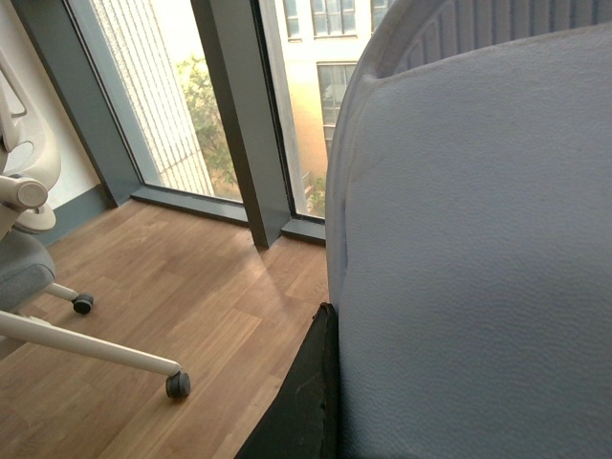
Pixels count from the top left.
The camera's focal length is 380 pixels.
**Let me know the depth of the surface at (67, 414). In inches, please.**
31.6 in

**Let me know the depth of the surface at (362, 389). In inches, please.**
2.9 in

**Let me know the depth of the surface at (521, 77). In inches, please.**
2.7 in

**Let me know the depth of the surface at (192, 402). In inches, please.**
30.5 in

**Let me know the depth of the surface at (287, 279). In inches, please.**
40.9 in

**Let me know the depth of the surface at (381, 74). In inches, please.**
3.3 in

